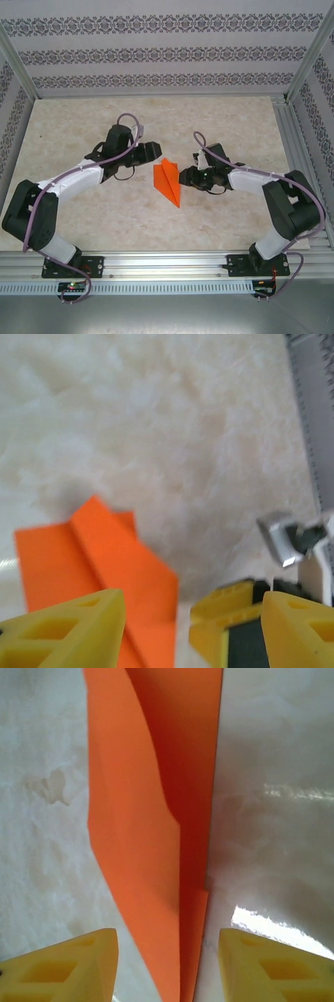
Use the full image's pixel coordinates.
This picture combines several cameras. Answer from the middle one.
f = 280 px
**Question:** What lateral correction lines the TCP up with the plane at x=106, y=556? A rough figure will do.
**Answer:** It comes to 6cm to the left.

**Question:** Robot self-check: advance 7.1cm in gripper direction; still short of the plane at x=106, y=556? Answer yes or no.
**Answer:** yes

